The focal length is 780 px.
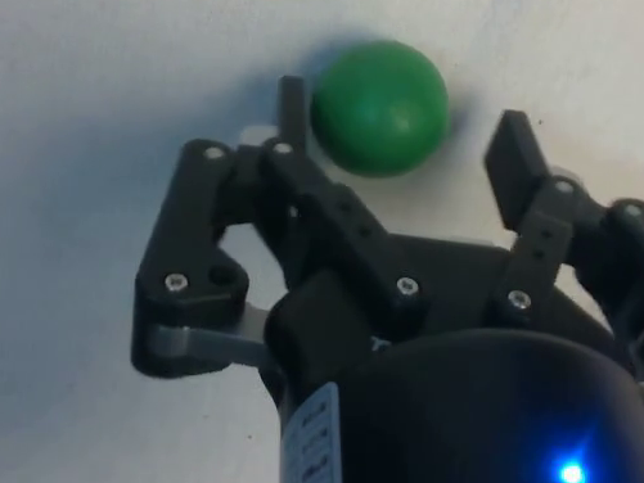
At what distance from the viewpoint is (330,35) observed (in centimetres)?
25.7

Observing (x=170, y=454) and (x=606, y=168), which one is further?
(x=170, y=454)

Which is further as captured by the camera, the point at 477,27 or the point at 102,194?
the point at 102,194

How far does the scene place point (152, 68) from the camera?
261mm

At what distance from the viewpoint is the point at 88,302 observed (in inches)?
12.77

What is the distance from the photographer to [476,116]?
0.28 m

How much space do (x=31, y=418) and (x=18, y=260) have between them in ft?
0.32

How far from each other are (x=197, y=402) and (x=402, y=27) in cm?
20.3

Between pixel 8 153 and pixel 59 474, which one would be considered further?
pixel 59 474

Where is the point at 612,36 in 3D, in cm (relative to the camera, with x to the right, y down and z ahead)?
(9.7, -6.8, 26.4)

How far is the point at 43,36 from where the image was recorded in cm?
25.1

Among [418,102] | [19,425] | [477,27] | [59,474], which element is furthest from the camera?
[59,474]

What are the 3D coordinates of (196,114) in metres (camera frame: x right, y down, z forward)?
(-0.044, -0.044, 0.272)

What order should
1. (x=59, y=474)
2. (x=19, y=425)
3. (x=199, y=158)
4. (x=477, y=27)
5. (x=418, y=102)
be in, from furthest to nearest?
(x=59, y=474) → (x=19, y=425) → (x=477, y=27) → (x=418, y=102) → (x=199, y=158)

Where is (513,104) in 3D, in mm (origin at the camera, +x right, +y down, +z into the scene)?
(67, -48, 277)

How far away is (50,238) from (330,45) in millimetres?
133

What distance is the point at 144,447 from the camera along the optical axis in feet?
1.27

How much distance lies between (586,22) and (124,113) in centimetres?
15.8

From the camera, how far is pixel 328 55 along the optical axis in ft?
0.86

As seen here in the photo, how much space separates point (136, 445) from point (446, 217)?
0.19 metres

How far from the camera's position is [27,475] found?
39.5 cm

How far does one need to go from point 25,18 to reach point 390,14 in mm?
116

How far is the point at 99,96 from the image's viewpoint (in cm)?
26.6
